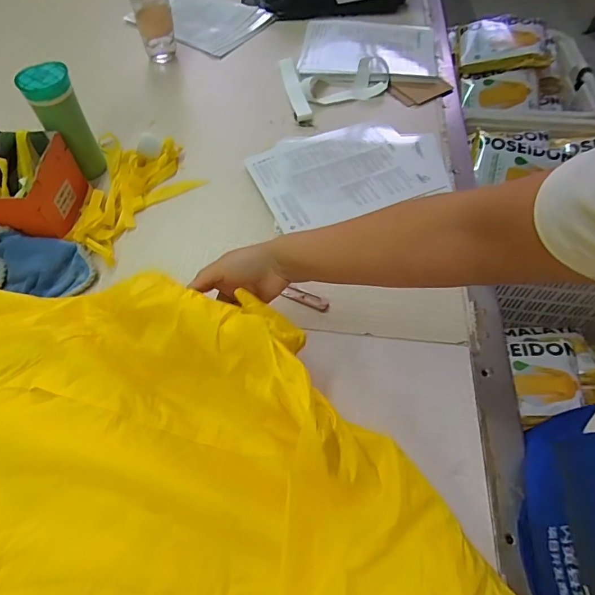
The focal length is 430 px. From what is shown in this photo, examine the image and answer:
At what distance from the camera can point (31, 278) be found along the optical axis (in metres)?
0.606

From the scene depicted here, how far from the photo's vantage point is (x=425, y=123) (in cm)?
86.8

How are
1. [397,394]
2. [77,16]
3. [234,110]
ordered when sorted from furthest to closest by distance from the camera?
[77,16], [234,110], [397,394]

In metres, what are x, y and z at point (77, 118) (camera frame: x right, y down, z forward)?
(-0.358, -0.291, 0.654)

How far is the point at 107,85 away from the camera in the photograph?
1.402 m

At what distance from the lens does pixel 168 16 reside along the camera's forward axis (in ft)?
2.835

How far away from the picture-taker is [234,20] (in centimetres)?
106.0

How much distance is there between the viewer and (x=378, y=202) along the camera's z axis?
2.330ft

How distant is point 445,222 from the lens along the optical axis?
39.5 cm

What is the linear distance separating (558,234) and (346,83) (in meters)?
0.760

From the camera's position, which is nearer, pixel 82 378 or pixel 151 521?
pixel 151 521

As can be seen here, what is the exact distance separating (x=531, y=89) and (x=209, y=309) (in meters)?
1.933

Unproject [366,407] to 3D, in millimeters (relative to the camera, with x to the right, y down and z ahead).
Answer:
(85, 138, 554)

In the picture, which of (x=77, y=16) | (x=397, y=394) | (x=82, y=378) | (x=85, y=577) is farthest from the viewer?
(x=77, y=16)

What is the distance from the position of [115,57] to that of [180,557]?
4.747 feet

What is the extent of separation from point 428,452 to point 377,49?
0.993 meters

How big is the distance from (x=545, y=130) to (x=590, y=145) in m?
0.162

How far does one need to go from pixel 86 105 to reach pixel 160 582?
1.572 meters

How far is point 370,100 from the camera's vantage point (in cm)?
91.0

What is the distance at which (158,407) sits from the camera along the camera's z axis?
48.8 centimetres

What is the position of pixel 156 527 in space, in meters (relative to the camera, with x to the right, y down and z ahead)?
(-0.142, 0.229, 0.425)

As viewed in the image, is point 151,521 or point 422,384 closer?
point 151,521

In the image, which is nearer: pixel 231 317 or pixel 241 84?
pixel 231 317
